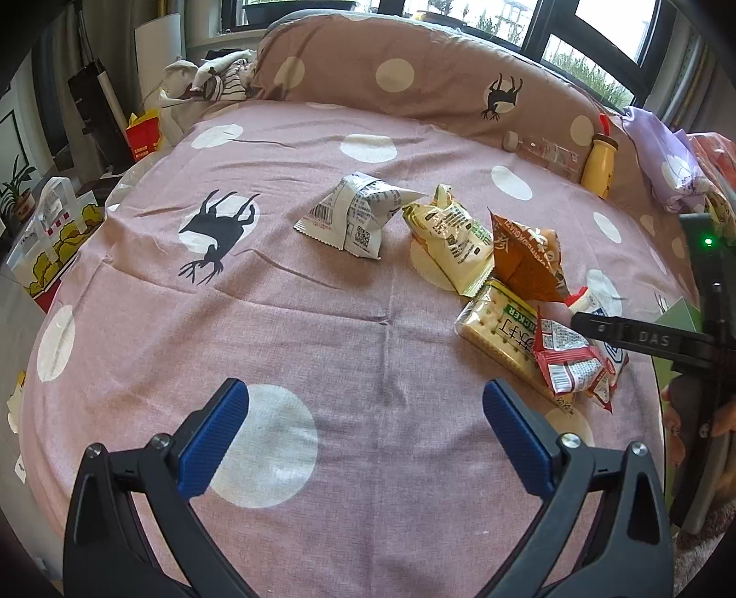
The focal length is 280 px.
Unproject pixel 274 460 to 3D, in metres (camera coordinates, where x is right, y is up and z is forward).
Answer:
(-0.049, -0.083, 0.124)

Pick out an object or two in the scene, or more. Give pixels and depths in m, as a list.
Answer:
- grey-white pouch [359,215]: 0.188 m
- cracker pack [501,331]: 0.173 m
- pale yellow bag [451,239]: 0.202 m

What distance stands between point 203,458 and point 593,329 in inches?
9.30

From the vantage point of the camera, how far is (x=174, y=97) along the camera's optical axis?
12.47 inches

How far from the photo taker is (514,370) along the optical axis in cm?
16.6

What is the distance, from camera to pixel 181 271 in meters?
0.174

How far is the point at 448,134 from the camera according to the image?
377mm

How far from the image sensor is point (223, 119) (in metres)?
0.316

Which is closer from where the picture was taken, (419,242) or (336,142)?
(419,242)

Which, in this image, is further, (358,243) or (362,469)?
(358,243)

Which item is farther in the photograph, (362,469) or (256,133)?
(256,133)

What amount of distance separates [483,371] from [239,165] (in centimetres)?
29.5

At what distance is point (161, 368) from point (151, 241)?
0.355 feet

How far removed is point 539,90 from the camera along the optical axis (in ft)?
1.156

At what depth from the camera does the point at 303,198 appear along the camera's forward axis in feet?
0.767

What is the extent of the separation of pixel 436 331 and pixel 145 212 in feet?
0.921

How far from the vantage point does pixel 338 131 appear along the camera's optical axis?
31.8cm

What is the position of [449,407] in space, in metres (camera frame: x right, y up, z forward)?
(0.048, -0.064, 0.156)
